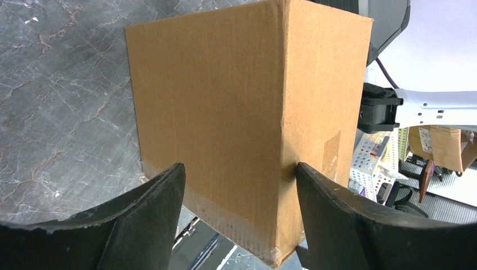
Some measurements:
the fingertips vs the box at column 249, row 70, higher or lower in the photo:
Lower.
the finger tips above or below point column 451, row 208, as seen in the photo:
Above.
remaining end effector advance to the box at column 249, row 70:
30 mm.
